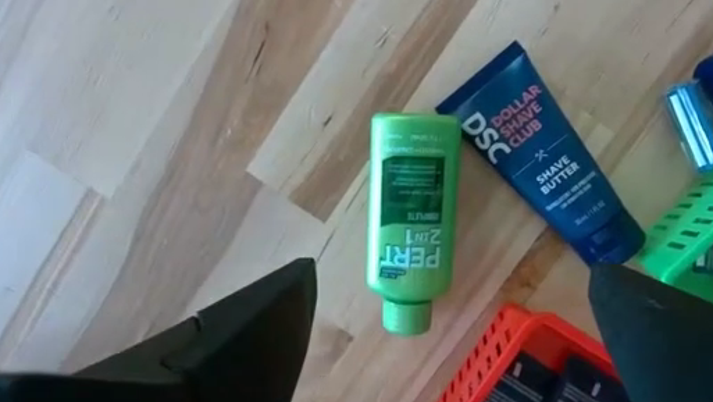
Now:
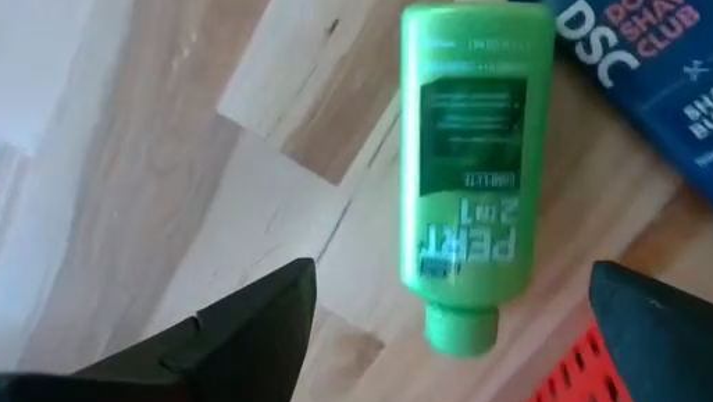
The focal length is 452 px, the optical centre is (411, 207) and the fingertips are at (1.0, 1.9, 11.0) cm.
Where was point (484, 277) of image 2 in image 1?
[421, 279]
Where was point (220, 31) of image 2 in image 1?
[253, 120]
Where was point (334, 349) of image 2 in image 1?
[317, 343]
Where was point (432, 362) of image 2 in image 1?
[389, 345]
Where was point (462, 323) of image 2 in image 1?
[407, 311]
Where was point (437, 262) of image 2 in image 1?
[391, 268]
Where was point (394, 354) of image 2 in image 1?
[360, 343]
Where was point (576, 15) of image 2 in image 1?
[475, 121]
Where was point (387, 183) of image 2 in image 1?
[359, 220]
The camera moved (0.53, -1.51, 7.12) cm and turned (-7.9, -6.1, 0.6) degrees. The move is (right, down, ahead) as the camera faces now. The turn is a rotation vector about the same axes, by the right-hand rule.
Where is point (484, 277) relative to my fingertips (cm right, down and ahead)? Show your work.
In image 1: (421, 279)
Lens distortion: small
With the camera's turn undone = (421, 279) rotated by (7.9, 6.1, -0.6) degrees = (470, 216)
Disparity in y = 216 - 277 = -61 px
Pixels from centre = 216 - 207 = 9 px
Depth = (focal length * move down - pixels from centre * move ahead) / disparity = (452 * (-1.51) - 9 * 7.12) / (-61) = (-682.52 - 64.08) / (-61) = -746.6 / (-61) = 12.2 cm
Right of the camera = (x - centre x) * depth / focal length = (484 - 411) * 12.2 / 452 = 2.0 cm
Down from the camera = (y - centre y) * depth / focal length = (277 - 207) * 12.2 / 452 = 1.9 cm
From the fingertips = (right, down, depth) - fingertips = (2.0, 1.9, 12.2) - (1.0, 1.9, 11.0) = (1.0, 0.0, 1.2) cm
Would the fingertips close on that exact spot? maybe
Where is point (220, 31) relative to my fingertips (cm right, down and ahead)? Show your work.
In image 1: (253, 120)
Lens distortion: small
With the camera's turn undone = (253, 120) rotated by (7.9, 6.1, -0.6) degrees = (299, 58)
Disparity in x = 299 - 220 = 79 px
Pixels from centre = 299 - 411 = -112 px
Depth = (focal length * move right - pixels from centre * move ahead) / disparity = (452 * 0.53 - (-112) * 7.12) / 79 = (239.56 - (-797.44)) / 79 = 1037 / 79 = 13.1 cm
Right of the camera = (x - centre x) * depth / focal length = (220 - 411) * 13.1 / 452 = -5.5 cm
Down from the camera = (y - centre y) * depth / focal length = (31 - 207) * 13.1 / 452 = -5.1 cm
From the fingertips = (right, down, depth) - fingertips = (-5.5, -5.1, 13.1) - (1.0, 1.9, 11.0) = (-6.5, -7.0, 2.1) cm
Would the fingertips close on that exact spot? no
